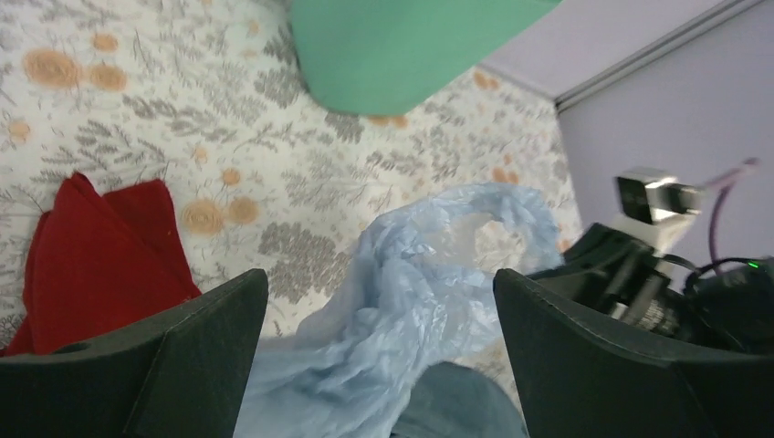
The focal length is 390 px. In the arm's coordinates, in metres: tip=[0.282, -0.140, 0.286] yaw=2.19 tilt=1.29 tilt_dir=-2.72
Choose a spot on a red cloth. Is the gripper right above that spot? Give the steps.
Red cloth: at (106, 274)
Going straight down, the gripper lands at: (215, 328)
Gap right in the picture ≈ -0.092 m
Gap up in the picture ≈ 0.028 m
Picture right, in the arm's axes = (cos(yaw), sin(yaw)) = (cos(2.19), sin(2.19)) = (-0.580, 0.814)
Picture up, in the arm's axes = (-sin(yaw), cos(yaw)) = (-0.814, -0.580)
Move = gap right * picture right + gap up * picture up = -0.092 * (-0.580, 0.814) + 0.028 * (-0.814, -0.580) = (0.031, -0.091) m
Target = tip + move = (0.282, -0.140) + (0.031, -0.091) = (0.313, -0.231) m
Distance to move = sqrt(0.031^2 + (-0.091)^2) = 0.096 m
Lined up (within 0.02 m)? 0.096 >= 0.02, so no
